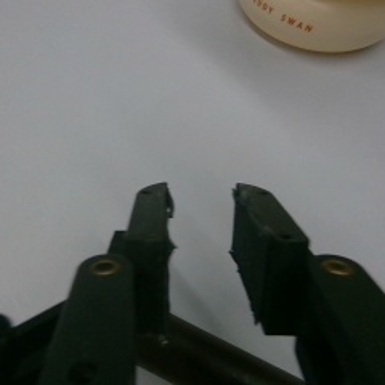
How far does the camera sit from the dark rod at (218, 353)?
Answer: About 0.106 m.
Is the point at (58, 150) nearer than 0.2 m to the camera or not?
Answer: Yes.
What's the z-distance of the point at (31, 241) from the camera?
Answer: About 0.139 m.
